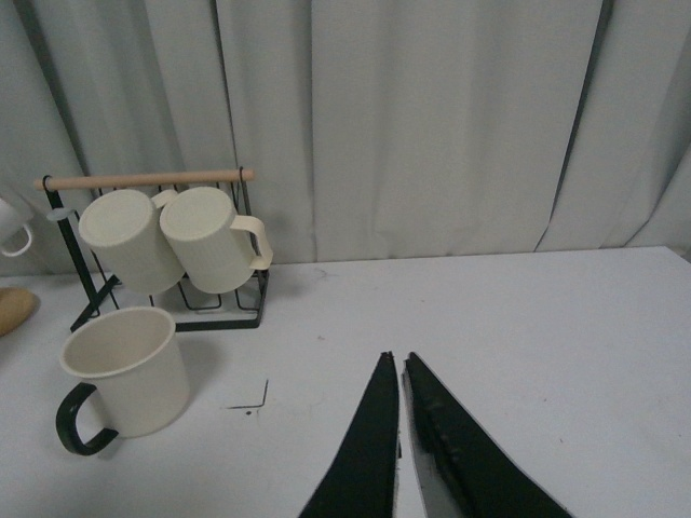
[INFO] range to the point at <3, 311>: 541 mm
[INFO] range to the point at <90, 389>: 342 mm
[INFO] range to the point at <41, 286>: 616 mm
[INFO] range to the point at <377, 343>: 498 mm
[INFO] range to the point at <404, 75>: 489 mm
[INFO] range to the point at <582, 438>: 382 mm
